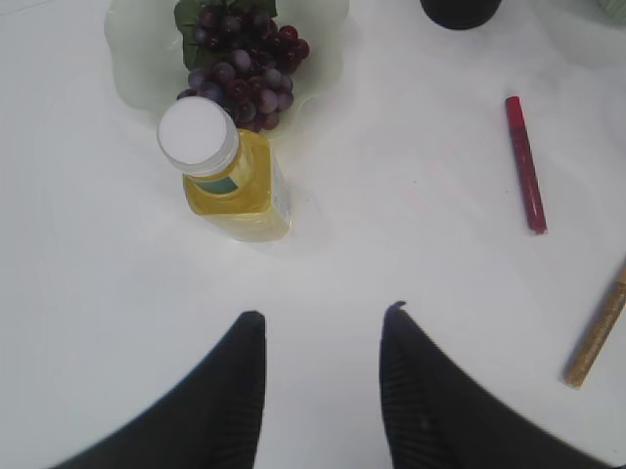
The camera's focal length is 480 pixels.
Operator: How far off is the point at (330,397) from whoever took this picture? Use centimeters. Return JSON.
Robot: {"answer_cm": 41.5}
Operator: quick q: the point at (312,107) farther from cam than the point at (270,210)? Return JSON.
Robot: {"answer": true}
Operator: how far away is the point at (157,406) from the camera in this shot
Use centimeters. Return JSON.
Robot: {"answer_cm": 7.8}
